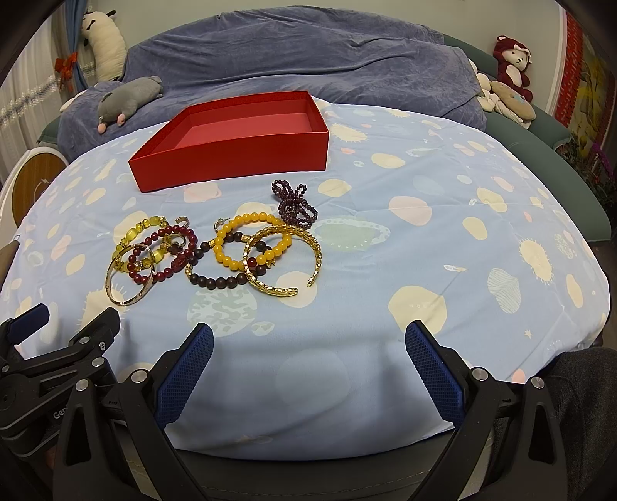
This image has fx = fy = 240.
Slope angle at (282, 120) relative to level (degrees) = 2°
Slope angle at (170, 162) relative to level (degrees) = 90°
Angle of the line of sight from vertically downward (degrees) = 40°
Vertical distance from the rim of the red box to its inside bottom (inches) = 1.9 inches
